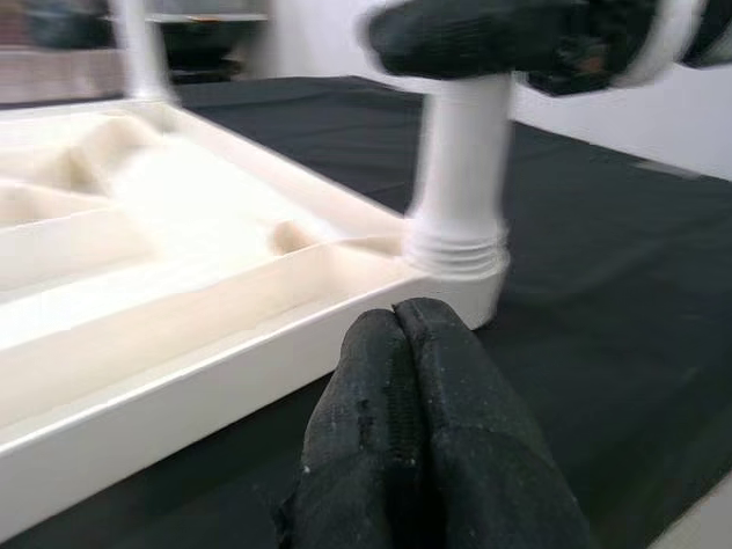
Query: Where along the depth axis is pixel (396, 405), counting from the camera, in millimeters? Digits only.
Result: 66
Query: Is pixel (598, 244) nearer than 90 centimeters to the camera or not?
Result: Yes.
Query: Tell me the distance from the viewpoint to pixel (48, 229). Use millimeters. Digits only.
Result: 282
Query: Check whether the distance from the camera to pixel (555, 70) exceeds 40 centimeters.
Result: No.
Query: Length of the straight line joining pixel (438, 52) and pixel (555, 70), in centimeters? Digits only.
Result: 5.3
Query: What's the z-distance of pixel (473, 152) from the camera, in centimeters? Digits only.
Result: 19.9
